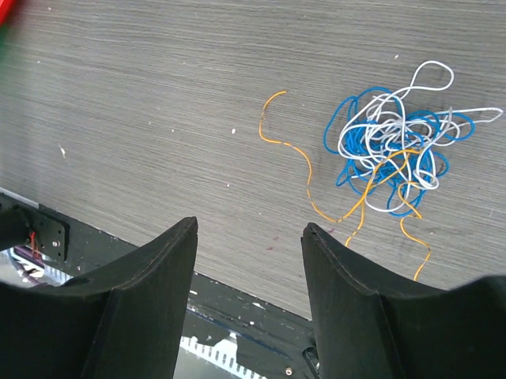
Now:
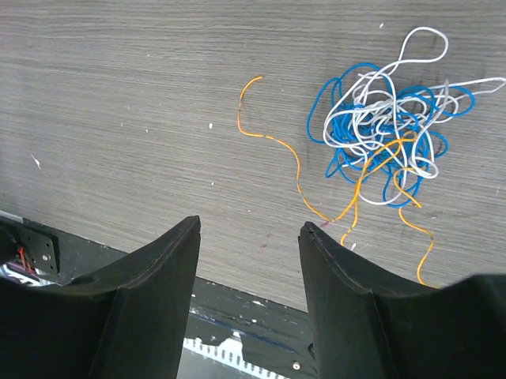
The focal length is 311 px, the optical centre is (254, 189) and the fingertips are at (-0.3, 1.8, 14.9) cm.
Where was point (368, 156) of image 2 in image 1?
[376, 169]
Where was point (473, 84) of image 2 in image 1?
[473, 112]
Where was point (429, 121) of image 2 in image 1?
[433, 142]
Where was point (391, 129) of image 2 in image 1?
[399, 147]
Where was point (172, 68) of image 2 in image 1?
[205, 76]
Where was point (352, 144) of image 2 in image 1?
[362, 157]
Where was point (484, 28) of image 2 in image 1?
[485, 67]
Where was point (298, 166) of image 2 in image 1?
[310, 175]
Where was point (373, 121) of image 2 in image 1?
[383, 138]
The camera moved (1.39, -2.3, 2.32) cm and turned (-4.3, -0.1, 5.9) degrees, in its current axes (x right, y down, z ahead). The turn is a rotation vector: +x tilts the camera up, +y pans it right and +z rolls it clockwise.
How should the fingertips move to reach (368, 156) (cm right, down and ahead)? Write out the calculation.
In image 1: (376, 169)
Lens distortion: small
Corrected for the turn = (376, 169) rotated by (4.3, 0.1, -5.9) degrees = (374, 133)
Shift in y = 133 - 156 = -23 px
Pixels from centre = 133 - 189 = -56 px
Depth = (focal length × move down - pixels from centre × move ahead) / shift = (311 × (-2.3) - (-56) × 2.32) / (-23) = (-715.3 - (-129.92)) / (-23) = -585.38 / (-23) = 25.5 cm
Right of the camera = (x - centre x) × depth / focal length = (368 - 254) × 25.5 / 311 = 9.3 cm
Down from the camera = (y - centre y) × depth / focal length = (156 - 189) × 25.5 / 311 = -2.7 cm
Offset = (right, down, depth) - fingertips = (9.3, -2.7, 25.5) - (-0.3, 1.8, 14.9) = (9.6, -4.5, 10.6) cm
Is that point where the fingertips would close? no
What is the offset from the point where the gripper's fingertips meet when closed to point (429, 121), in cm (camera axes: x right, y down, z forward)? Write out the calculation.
In image 1: (433, 142)
Lens distortion: small
Corrected for the turn = (433, 142) rotated by (4.3, 0.1, -5.9) degrees = (430, 99)
Shift in y = 99 - 121 = -22 px
Pixels from centre = 99 - 189 = -90 px
Depth = (focal length × move down - pixels from centre × move ahead) / shift = (311 × (-2.3) - (-90) × 2.32) / (-22) = (-715.3 - (-208.8)) / (-22) = -506.5 / (-22) = 23.0 cm
Right of the camera ≈ 13.1 cm
Down from the camera ≈ -5.0 cm
Offset = (right, down, depth) - fingertips = (13.1, -5.0, 23.0) - (-0.3, 1.8, 14.9) = (13.4, -6.8, 8.1) cm
Is that point where the fingertips would close? no
